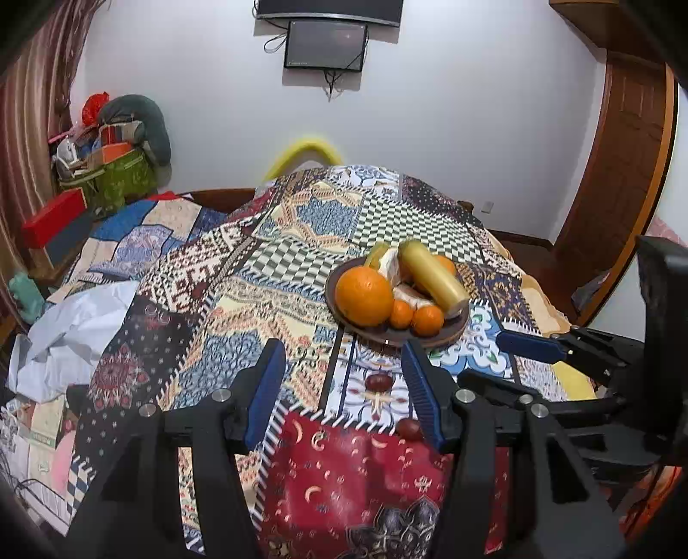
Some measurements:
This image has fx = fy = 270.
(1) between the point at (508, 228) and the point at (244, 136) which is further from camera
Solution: The point at (508, 228)
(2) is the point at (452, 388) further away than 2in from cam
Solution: Yep
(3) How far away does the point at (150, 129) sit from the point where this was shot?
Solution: 39.1in
